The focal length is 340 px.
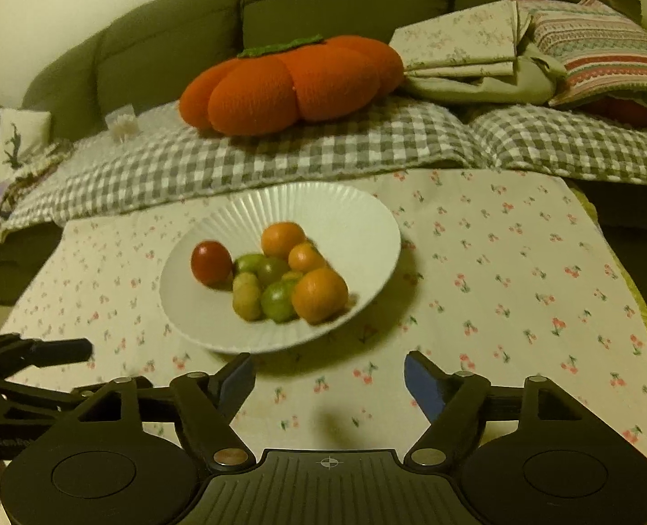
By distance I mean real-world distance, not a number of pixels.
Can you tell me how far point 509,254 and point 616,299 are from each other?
114mm

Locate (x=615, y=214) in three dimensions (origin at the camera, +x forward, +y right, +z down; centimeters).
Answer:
(37.9, 45.8, -8.3)

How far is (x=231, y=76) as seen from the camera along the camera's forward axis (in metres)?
0.407

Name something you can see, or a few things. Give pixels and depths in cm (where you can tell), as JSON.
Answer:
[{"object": "fruits", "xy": [281, 276]}, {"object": "plate", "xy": [356, 218], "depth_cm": 30.7}]

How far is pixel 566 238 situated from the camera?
0.885 ft

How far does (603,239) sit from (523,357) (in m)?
0.176

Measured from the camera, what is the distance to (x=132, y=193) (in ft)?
1.530

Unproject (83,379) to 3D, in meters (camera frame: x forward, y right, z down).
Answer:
(0.251, -0.234, 0.110)

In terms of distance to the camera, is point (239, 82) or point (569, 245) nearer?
point (569, 245)

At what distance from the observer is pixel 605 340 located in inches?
7.41

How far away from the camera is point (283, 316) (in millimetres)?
233

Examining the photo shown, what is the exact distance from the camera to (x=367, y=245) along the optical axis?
0.282 m

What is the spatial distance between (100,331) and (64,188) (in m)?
0.424

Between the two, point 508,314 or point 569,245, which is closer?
point 508,314

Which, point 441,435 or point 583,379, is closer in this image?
point 441,435

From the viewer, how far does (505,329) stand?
0.223m

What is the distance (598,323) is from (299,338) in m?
0.236

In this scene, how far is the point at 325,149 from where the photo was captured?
0.422 m
